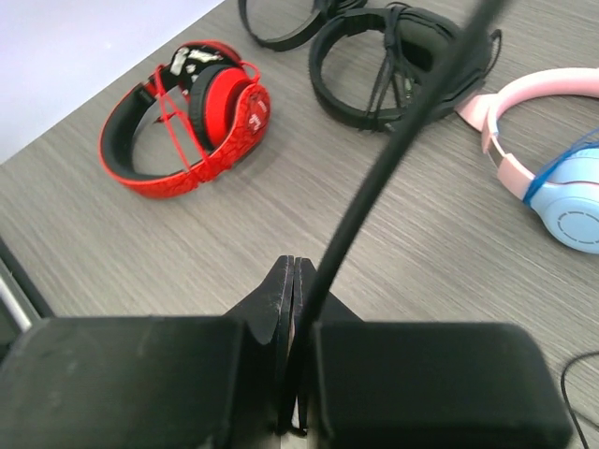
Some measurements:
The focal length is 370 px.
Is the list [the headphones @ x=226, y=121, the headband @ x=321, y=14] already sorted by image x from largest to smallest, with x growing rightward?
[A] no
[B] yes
A

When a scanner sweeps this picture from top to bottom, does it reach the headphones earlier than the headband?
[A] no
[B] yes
A

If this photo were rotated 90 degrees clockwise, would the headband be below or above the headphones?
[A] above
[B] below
B

